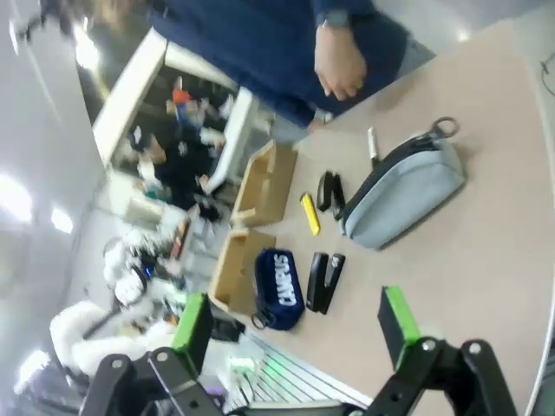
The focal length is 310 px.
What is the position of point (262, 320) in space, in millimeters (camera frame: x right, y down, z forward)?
(-33, 221, 628)

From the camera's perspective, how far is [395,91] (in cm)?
58.0

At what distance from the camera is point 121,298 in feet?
3.765

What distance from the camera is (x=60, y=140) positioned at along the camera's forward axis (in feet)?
10.273

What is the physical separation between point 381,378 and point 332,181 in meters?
0.412

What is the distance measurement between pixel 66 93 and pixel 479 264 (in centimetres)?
400.0

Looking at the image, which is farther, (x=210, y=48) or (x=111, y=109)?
(x=111, y=109)

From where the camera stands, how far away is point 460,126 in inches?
15.97

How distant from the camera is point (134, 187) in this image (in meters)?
5.668

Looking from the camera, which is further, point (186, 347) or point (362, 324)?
point (362, 324)

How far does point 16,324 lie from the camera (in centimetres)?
261.2

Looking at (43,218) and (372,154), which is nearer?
(372,154)

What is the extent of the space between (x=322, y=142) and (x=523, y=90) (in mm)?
565

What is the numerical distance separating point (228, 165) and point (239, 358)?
1.504 m

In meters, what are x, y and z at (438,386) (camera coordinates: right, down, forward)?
(0.060, 0.064, 0.094)

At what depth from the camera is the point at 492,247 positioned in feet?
1.021

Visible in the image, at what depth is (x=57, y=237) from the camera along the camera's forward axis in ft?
12.448

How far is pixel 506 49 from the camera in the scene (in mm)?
335

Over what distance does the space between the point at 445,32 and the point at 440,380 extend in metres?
1.929

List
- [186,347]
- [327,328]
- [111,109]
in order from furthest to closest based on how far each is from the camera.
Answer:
[111,109] > [327,328] > [186,347]

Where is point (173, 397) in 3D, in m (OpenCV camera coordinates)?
(-0.033, 0.057, 0.083)

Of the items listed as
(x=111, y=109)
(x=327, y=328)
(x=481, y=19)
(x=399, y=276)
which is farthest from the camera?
(x=111, y=109)

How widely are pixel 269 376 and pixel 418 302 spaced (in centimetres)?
71.1
